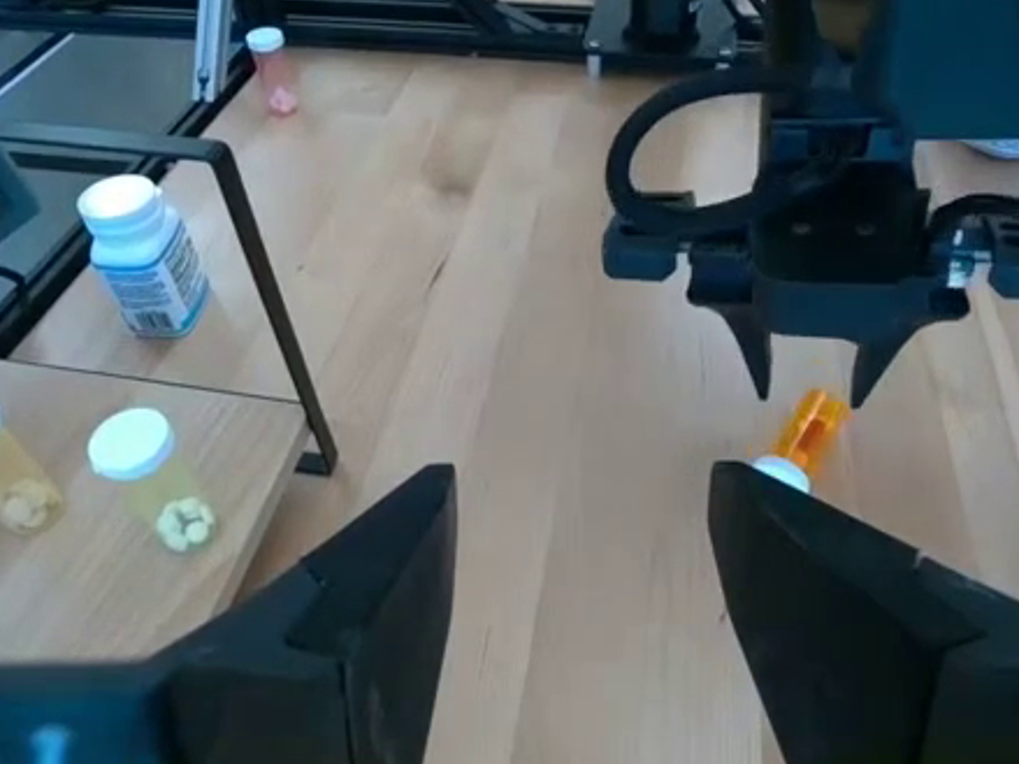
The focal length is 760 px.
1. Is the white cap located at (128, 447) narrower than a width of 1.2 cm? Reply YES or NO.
NO
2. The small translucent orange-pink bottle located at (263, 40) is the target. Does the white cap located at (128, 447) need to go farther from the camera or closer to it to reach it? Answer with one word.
farther
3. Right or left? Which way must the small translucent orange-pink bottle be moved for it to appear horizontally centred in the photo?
right
